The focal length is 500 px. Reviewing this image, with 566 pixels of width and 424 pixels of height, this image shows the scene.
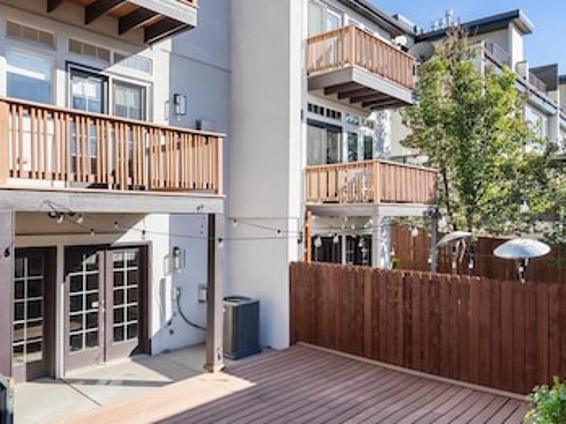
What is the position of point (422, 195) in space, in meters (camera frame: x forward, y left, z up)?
(12.02, -3.28, 0.38)

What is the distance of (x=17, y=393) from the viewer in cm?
686

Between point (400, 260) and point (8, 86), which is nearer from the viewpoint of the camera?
point (8, 86)

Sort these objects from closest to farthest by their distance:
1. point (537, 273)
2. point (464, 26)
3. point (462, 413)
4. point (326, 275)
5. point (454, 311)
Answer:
point (462, 413) → point (454, 311) → point (326, 275) → point (537, 273) → point (464, 26)

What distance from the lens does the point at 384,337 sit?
8.59m

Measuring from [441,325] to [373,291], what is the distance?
128 centimetres

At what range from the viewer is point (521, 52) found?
21293 millimetres

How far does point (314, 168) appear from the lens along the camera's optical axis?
10.7 meters

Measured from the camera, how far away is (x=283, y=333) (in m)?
9.68

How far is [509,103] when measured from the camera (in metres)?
12.8

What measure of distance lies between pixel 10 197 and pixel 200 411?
3585 mm

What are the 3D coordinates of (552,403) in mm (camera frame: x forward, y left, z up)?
(4111, -2148, -1539)

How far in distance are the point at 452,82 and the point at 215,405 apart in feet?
32.7

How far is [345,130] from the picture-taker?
498 inches

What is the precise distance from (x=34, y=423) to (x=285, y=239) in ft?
17.5

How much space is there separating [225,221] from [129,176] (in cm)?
374

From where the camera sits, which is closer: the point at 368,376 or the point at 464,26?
the point at 368,376

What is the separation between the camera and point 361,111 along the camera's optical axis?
13.1m

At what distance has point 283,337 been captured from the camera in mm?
9674

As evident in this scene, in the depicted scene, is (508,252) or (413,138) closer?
(508,252)

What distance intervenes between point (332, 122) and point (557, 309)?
6766 millimetres

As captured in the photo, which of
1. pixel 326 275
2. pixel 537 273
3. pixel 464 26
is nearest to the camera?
pixel 326 275

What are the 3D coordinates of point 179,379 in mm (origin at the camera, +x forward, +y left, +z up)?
(7731, 1631, -2630)
